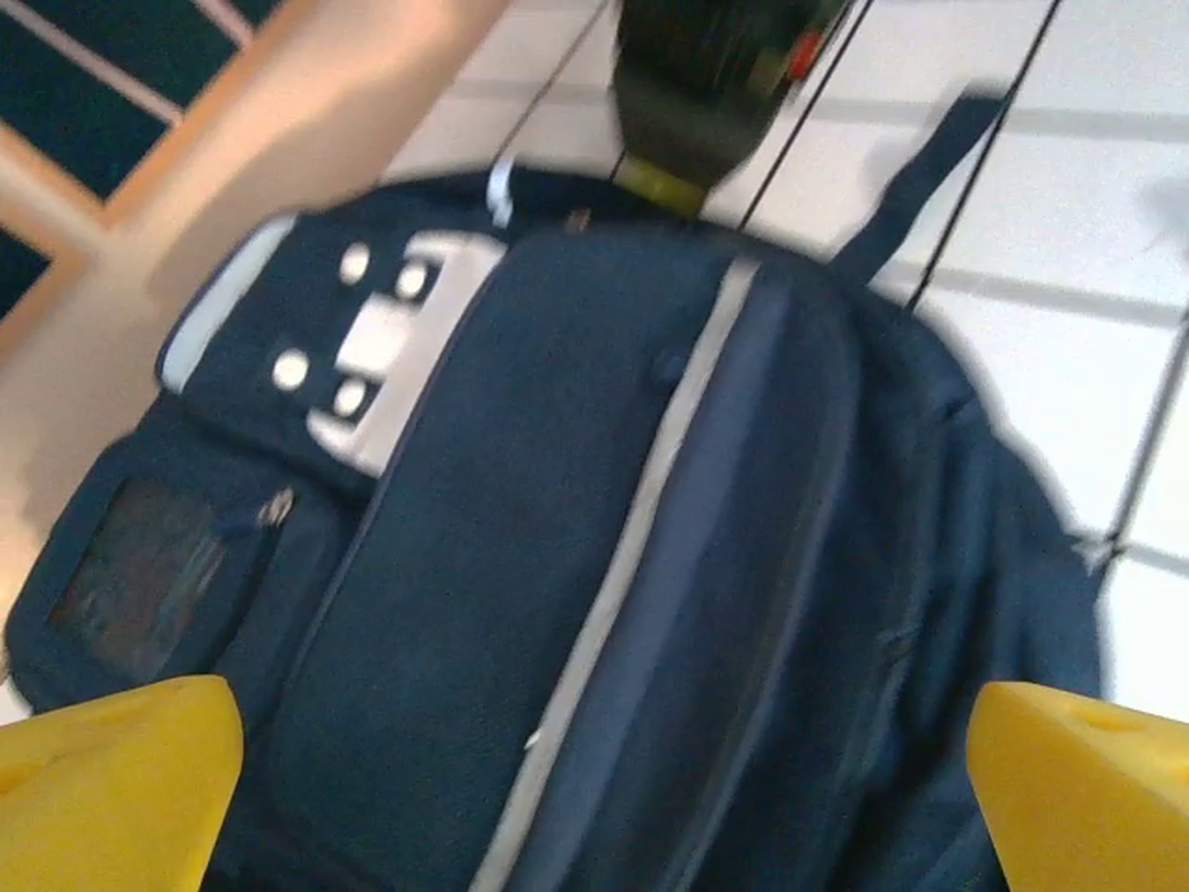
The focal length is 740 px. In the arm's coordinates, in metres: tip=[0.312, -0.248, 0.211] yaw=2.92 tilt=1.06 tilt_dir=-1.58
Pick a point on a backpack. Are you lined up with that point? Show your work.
Backpack: pixel (604, 552)
Where the gripper would land if it went straight down: (770, 817)
Offset right in the picture: about -0.040 m
Offset up in the picture: about 0.076 m
Picture right, in the arm's axes = (cos(yaw), sin(yaw)) = (cos(2.92), sin(2.92)) = (-0.976, 0.220)
Picture up, in the arm's axes = (-sin(yaw), cos(yaw)) = (-0.220, -0.976)
Move = offset right * picture right + offset up * picture up = -0.040 * (-0.976, 0.220) + 0.076 * (-0.220, -0.976) = (0.022, -0.083) m
New position = tip + move = (0.312, -0.248) + (0.022, -0.083) = (0.334, -0.331) m
Distance to move = sqrt(0.022^2 + (-0.083)^2) = 0.086 m
Lined up (within 0.02 m)? 0.086 >= 0.02, so no
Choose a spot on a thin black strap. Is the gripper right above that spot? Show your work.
Thin black strap: pixel (976, 110)
Where the gripper would land if it went straight down: (770, 817)
Offset right in the picture: about 0.137 m
Offset up in the picture: about 0.322 m
Picture right, in the arm's axes = (cos(yaw), sin(yaw)) = (cos(2.92), sin(2.92)) = (-0.976, 0.220)
Picture up, in the arm's axes = (-sin(yaw), cos(yaw)) = (-0.220, -0.976)
Move = offset right * picture right + offset up * picture up = 0.137 * (-0.976, 0.220) + 0.322 * (-0.220, -0.976) = (-0.205, -0.284) m
New position = tip + move = (0.312, -0.248) + (-0.205, -0.284) = (0.107, -0.532) m
Distance to move = sqrt((-0.205)^2 + (-0.284)^2) = 0.350 m
Lined up (within 0.02 m)? 0.350 >= 0.02, so no
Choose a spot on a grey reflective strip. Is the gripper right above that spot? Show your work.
Grey reflective strip: pixel (209, 314)
Where the gripper would land if it went straight down: (770, 817)
Offset right in the picture: about -0.254 m
Offset up in the picture: about 0.242 m
Picture right, in the arm's axes = (cos(yaw), sin(yaw)) = (cos(2.92), sin(2.92)) = (-0.976, 0.220)
Picture up, in the arm's axes = (-sin(yaw), cos(yaw)) = (-0.220, -0.976)
Move = offset right * picture right + offset up * picture up = -0.254 * (-0.976, 0.220) + 0.242 * (-0.220, -0.976) = (0.195, -0.292) m
New position = tip + move = (0.312, -0.248) + (0.195, -0.292) = (0.507, -0.540) m
Distance to move = sqrt(0.195^2 + (-0.292)^2) = 0.351 m
Lined up (within 0.02 m)? 0.351 >= 0.02, so no
